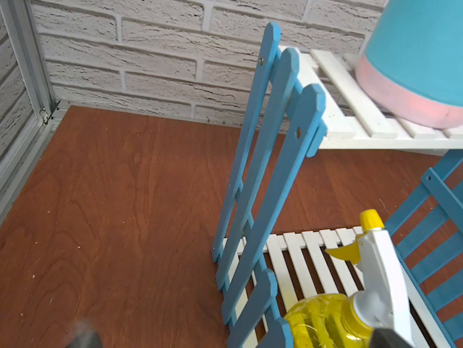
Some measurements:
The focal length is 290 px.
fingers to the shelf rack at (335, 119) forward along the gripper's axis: 10.3 centimetres
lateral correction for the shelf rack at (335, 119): right by 5.7 centimetres
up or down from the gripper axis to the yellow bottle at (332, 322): down
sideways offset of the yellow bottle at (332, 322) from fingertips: right by 8.2 centimetres
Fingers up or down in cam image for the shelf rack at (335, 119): up
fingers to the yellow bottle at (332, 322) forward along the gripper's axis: 10.9 centimetres
